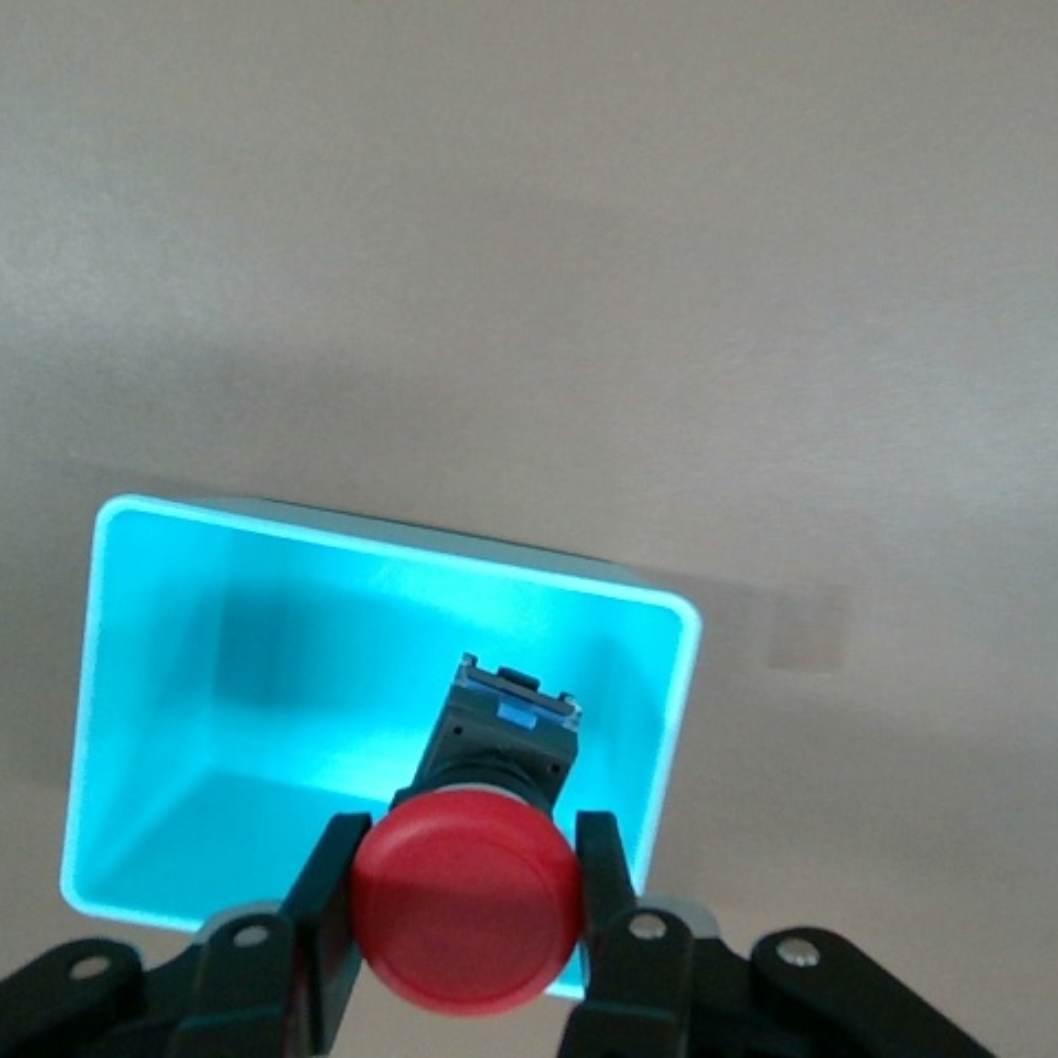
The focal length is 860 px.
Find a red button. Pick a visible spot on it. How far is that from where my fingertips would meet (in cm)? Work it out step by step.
Where the fingertips would meet: at (473, 861), depth: about 16.4 cm
Red button: at (463, 893), depth: about 13.6 cm
Forward = object depth - fingertip depth = 13.6 - 16.4 = -2.8 cm
Right of the fingertips: about 0.0 cm
Down from the fingertips: about -0.5 cm
Total distance = sqrt(forward^2 + right^2 + down^2) = sqrt((-2.8)^2 + 0.0^2 + (-0.5)^2) = 2.8 cm
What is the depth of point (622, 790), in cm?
23.4
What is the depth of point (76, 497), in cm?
26.7
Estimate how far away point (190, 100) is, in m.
0.248
